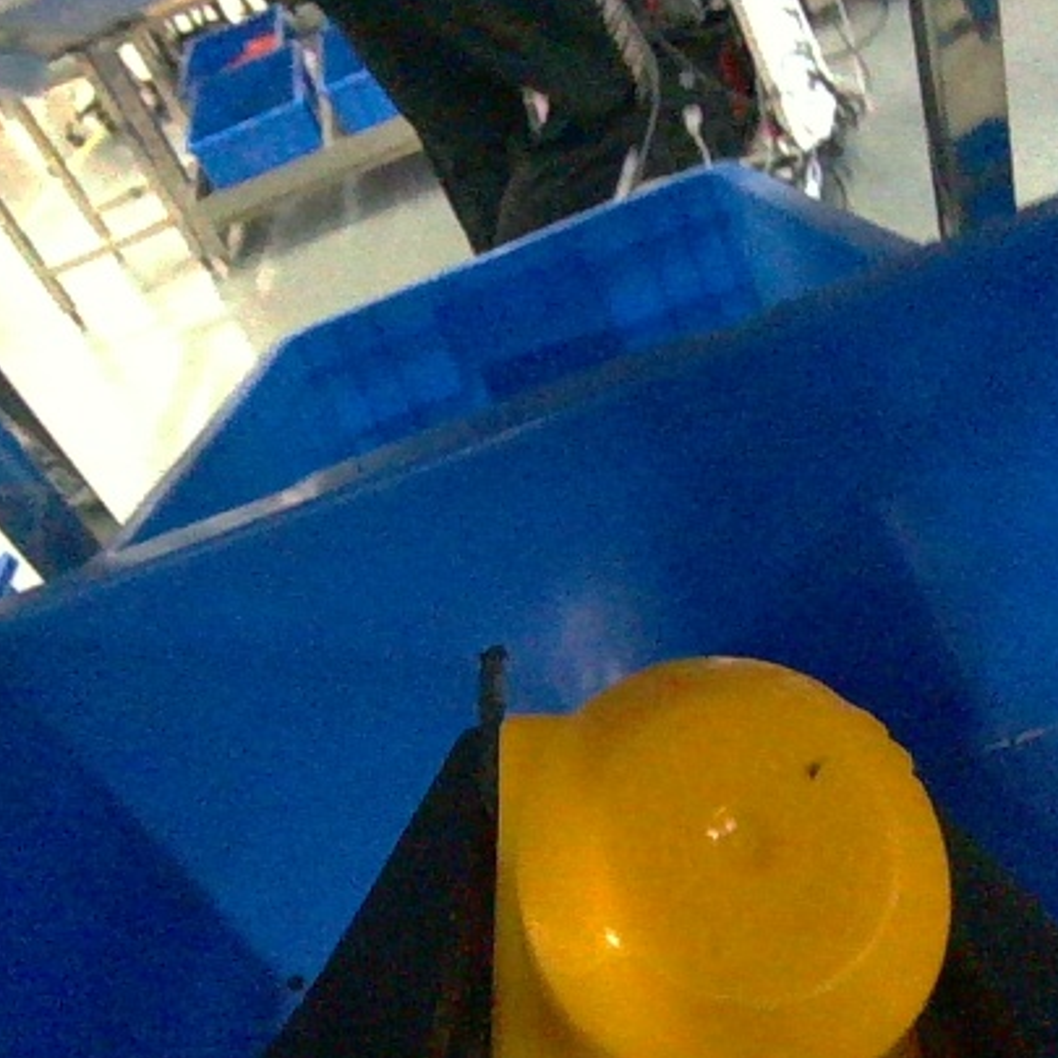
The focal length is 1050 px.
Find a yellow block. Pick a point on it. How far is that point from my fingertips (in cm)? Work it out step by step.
Where the fingertips would meet: pixel (657, 773), depth ≈ 10.0 cm
Yellow block: pixel (727, 889), depth ≈ 6.3 cm
Ahead = object depth − fingertip depth = 6.3 − 10.0 = -3.7 cm
Right of the fingertips ≈ 0.1 cm
Down from the fingertips ≈ -0.1 cm
Straight-line distance = √(ahead² + right² + down²) = √((-3.7)² + 0.1² + (-0.1)²) = 3.7 cm
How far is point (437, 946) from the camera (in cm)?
6.5
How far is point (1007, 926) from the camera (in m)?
0.07
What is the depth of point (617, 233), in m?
0.68
